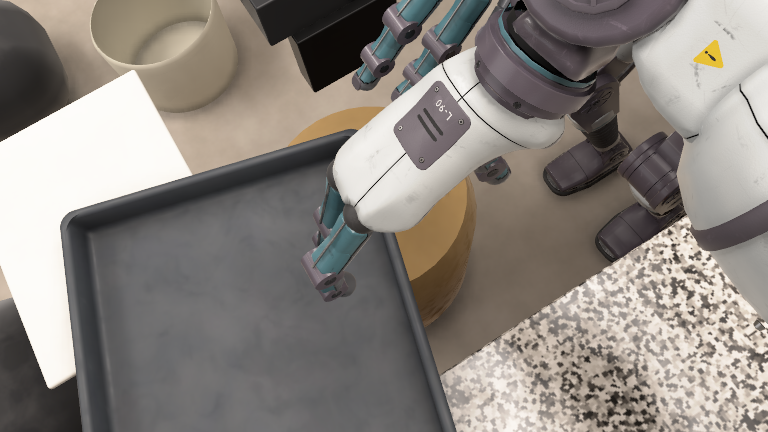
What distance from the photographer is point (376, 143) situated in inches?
14.98

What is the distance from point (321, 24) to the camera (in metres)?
0.570

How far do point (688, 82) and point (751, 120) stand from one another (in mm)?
33

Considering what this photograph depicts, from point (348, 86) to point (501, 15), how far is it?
146.3cm

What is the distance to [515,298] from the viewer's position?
151.7 centimetres

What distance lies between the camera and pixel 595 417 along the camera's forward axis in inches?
22.28

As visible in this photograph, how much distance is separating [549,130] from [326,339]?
329 mm

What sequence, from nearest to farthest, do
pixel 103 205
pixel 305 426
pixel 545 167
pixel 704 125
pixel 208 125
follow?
pixel 704 125 < pixel 305 426 < pixel 103 205 < pixel 545 167 < pixel 208 125

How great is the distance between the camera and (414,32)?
0.485m

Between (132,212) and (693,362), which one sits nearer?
(693,362)

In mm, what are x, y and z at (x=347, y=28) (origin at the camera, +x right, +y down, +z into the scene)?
(-32, -166, 584)

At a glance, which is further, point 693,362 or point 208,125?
point 208,125

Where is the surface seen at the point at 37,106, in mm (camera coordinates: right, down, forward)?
(-875, -277, 1665)

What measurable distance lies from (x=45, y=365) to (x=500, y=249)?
111.6 cm

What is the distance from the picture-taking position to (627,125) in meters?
1.648

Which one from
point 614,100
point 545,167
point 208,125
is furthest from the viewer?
point 208,125

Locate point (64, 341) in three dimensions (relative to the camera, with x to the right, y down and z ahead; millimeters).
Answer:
(-304, 119, 626)

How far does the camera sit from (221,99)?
1786 mm

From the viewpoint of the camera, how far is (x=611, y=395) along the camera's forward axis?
571mm

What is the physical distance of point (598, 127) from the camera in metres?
1.271

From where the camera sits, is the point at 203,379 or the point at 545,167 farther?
the point at 545,167

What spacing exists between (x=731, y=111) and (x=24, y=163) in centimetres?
68.3

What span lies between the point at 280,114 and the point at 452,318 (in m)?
0.707
